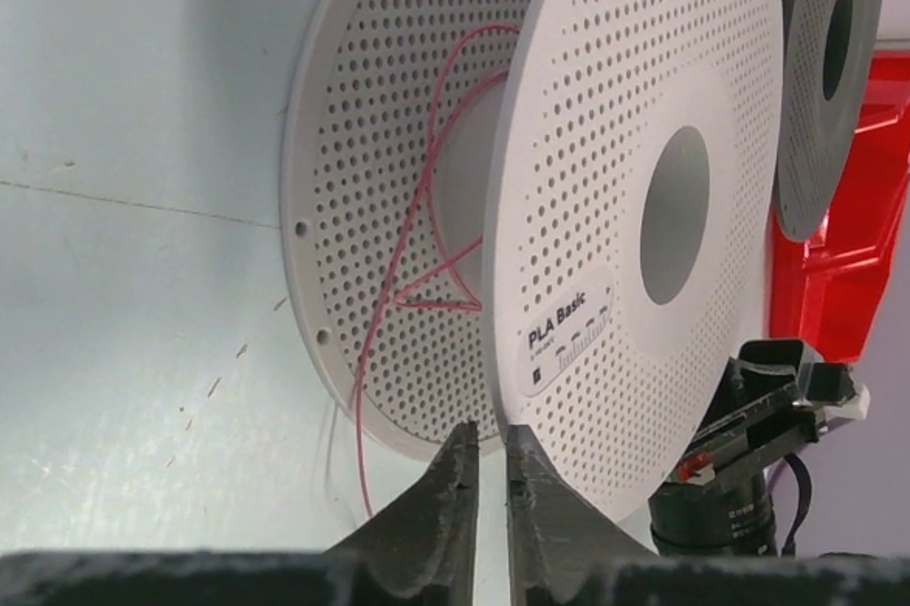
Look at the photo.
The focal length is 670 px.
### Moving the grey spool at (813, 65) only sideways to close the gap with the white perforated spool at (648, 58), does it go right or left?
Left

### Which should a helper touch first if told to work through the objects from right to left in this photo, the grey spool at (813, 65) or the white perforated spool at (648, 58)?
The grey spool

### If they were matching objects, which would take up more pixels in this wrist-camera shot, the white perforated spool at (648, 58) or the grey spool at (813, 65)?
The white perforated spool

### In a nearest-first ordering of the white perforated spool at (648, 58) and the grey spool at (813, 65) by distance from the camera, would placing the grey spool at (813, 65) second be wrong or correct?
Correct

